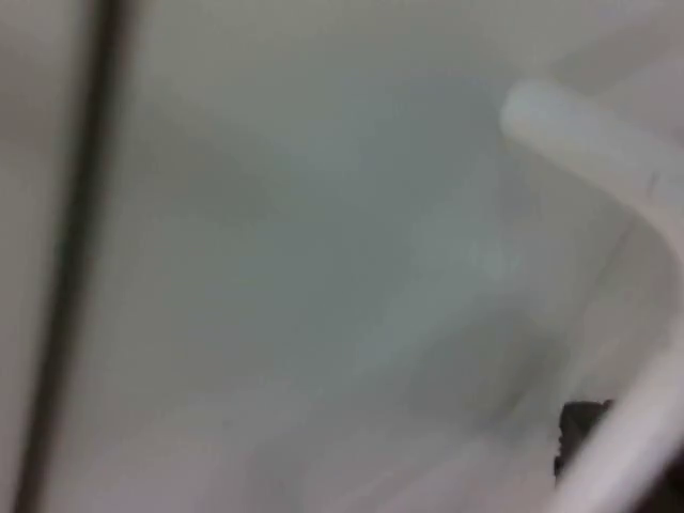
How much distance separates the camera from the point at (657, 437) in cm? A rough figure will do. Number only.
10
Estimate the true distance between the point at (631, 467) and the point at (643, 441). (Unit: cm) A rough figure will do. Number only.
1
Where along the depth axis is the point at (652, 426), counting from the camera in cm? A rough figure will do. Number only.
11
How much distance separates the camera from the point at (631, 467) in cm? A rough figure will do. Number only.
9
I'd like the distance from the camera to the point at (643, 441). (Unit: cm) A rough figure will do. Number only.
10
